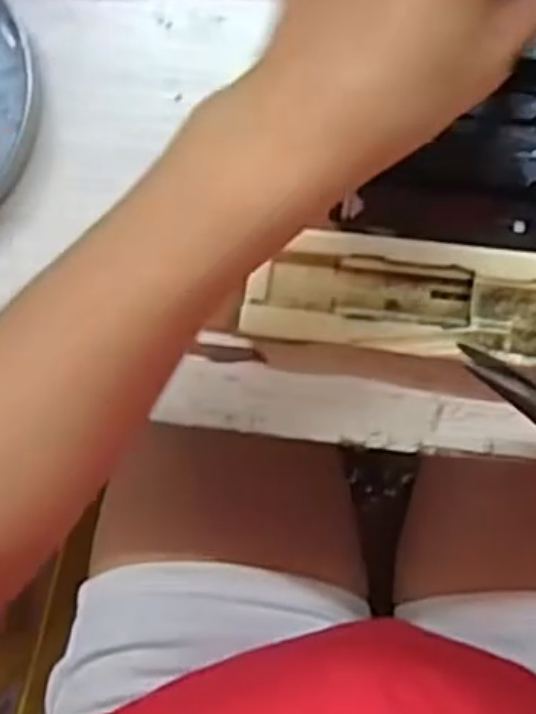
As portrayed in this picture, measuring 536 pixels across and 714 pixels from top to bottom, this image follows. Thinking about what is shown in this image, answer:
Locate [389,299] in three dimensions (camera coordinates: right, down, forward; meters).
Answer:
(0.049, -0.024, 0.338)

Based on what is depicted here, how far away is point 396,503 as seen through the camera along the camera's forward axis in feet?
1.829

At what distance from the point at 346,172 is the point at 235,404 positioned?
0.144 meters

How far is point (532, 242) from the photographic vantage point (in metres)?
0.333

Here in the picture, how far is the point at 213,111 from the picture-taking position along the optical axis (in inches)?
9.49

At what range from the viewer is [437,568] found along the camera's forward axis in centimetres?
51.5

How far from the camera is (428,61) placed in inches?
8.70

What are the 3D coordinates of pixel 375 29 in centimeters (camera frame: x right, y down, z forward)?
(2.9, -8.8, 21.8)

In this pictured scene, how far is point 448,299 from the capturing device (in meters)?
0.338

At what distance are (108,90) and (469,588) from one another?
34.1 cm

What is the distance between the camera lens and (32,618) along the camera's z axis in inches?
27.08

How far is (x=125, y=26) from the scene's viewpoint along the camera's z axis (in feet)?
1.233

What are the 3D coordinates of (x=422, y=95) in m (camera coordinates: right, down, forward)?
(0.043, -0.072, 0.225)

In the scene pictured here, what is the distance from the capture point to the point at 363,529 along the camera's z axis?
1.820 ft
